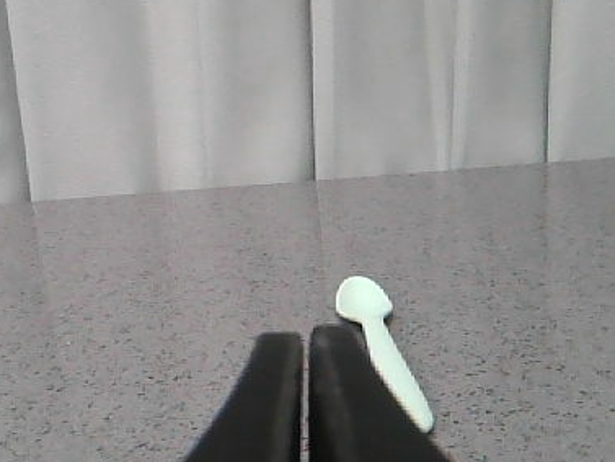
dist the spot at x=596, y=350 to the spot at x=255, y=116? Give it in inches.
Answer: 16.9 in
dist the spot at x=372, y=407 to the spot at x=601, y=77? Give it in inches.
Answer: 29.6 in
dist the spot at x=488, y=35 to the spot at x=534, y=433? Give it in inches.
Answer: 19.1 in
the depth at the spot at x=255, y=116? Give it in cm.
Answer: 77.0 cm
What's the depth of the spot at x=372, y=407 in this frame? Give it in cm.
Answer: 9.4 cm
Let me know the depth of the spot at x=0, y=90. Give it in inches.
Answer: 29.3 in
